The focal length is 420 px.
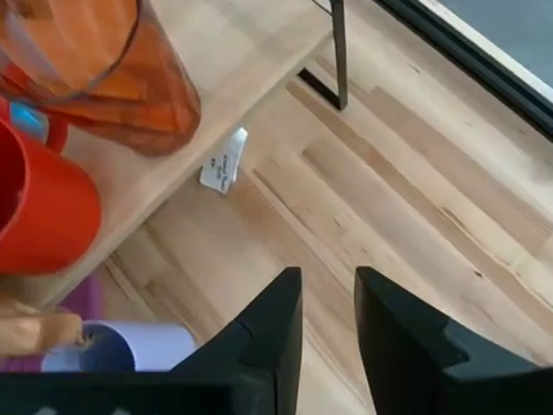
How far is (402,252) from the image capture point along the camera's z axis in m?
0.403

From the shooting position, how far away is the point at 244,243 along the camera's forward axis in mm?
434

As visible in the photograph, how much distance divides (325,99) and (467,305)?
0.254 meters

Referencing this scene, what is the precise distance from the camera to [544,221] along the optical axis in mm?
384

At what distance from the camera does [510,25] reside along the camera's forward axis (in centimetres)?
132.5

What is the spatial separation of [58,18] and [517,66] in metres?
0.410

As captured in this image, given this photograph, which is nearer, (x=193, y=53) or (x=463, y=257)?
(x=193, y=53)

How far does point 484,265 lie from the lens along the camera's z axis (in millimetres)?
386

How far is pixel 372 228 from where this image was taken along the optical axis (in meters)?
0.413

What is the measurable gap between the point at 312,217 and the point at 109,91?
0.260 m

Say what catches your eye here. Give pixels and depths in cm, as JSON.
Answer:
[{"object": "shelf", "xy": [246, 64], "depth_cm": 31.0}]

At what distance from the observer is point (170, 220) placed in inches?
17.91

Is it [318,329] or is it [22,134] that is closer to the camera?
[22,134]

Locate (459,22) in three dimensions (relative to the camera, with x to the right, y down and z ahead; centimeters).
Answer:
(19.8, -19.9, 44.0)

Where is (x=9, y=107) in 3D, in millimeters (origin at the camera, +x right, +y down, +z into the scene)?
(-156, -58, 248)

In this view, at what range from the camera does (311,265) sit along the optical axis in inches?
16.41

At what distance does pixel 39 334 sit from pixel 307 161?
291 mm
